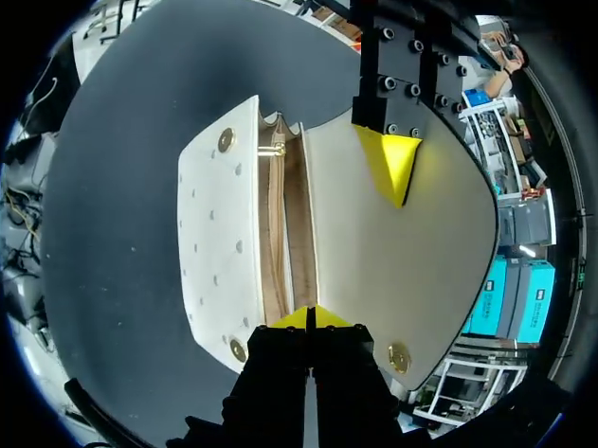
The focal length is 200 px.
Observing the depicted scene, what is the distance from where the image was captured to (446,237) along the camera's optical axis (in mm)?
63

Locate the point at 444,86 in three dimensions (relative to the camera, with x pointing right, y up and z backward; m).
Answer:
(0.065, 0.064, -0.057)

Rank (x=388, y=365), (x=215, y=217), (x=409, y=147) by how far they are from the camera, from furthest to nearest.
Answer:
(x=215, y=217)
(x=388, y=365)
(x=409, y=147)

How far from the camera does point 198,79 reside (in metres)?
0.204

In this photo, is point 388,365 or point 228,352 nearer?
point 388,365

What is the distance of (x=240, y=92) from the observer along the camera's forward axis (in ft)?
0.790

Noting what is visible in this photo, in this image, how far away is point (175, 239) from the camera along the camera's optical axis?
189 mm

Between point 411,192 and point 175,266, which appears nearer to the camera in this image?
point 411,192

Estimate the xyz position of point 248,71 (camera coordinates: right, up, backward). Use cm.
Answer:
(-8.5, 24.8, -24.9)

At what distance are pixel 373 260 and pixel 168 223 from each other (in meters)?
0.202

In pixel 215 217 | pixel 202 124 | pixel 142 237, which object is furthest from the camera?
pixel 202 124

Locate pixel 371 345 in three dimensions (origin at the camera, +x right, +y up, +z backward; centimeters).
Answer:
(2.9, -5.0, -6.7)

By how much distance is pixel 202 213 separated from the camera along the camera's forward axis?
6.01 inches

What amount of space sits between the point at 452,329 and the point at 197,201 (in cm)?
19.4

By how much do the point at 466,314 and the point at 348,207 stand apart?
0.095 meters

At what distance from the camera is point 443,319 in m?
0.062

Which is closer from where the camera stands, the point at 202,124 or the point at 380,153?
the point at 380,153

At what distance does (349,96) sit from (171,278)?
1.572 ft

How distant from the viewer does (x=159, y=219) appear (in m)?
0.180

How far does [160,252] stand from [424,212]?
0.757ft

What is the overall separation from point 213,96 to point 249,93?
57 millimetres

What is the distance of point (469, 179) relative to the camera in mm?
49

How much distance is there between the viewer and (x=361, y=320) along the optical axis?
121 millimetres
